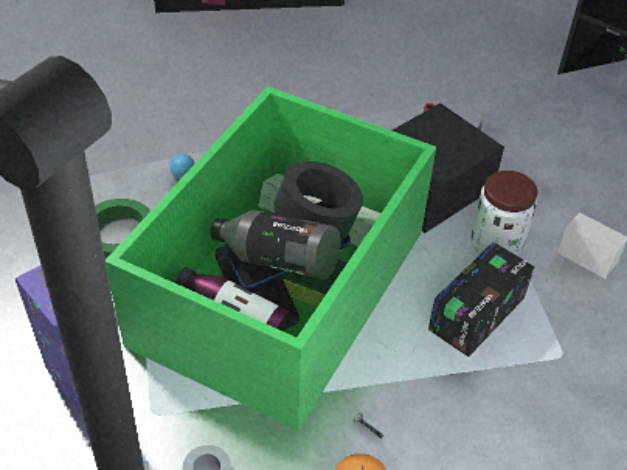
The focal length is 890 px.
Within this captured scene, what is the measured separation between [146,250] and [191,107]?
1.565 m

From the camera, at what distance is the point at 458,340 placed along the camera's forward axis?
1.156 meters

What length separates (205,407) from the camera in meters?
1.099

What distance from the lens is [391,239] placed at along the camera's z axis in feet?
3.785

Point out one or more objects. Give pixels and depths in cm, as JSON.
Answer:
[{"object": "block", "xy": [592, 245], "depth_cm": 124.4}, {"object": "bottle", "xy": [281, 242], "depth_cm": 108.6}, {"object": "box", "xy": [480, 298], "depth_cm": 114.2}]

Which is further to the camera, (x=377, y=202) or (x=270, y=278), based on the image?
(x=377, y=202)

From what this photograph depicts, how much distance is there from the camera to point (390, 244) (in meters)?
1.156

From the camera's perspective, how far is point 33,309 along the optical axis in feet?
3.288

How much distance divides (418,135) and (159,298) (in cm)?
50.3

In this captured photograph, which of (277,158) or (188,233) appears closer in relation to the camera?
(188,233)

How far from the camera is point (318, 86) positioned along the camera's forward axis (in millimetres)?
2690

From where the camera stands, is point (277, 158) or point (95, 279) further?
point (277, 158)

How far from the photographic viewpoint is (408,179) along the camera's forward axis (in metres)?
1.144

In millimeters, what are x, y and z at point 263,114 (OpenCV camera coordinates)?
(-71, -171, 1260)

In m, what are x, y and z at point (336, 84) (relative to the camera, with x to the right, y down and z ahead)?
(0.068, -0.455, 2.698)

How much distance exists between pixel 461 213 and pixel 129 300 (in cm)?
53.7

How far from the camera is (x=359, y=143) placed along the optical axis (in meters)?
1.237

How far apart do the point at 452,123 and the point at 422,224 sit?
6.65 inches
